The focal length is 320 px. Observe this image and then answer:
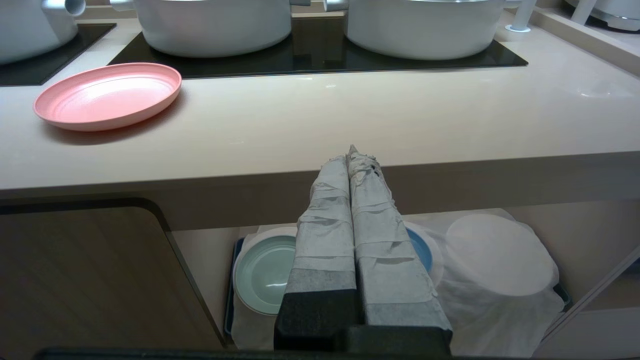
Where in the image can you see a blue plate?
(420, 250)

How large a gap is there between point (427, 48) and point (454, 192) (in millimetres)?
305

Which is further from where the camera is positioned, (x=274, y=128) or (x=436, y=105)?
(x=436, y=105)

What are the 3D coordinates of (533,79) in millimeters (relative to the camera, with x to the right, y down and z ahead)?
(376, -179, 558)

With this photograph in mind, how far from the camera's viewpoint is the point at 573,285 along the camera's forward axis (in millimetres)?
725

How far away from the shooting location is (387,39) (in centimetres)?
59.4

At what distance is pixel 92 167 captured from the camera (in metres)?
0.378

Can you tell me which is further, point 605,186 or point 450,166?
point 605,186

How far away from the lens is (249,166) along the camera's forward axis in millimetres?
379

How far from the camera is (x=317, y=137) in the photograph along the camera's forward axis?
42.5 centimetres

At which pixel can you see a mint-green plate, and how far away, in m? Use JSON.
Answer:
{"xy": [265, 272], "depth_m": 0.738}

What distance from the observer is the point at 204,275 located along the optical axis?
1.897 ft

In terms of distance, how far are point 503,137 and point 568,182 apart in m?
0.106

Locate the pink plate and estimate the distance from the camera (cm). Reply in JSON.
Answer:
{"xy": [107, 95], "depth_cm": 50.5}

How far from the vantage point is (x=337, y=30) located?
732 millimetres

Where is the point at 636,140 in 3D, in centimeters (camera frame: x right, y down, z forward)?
(42.0, -5.5, 42.1)

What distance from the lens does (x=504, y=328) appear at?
29.19 inches

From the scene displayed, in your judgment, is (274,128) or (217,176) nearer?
(217,176)

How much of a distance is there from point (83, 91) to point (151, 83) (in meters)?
0.100

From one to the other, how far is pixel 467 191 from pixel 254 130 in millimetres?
293
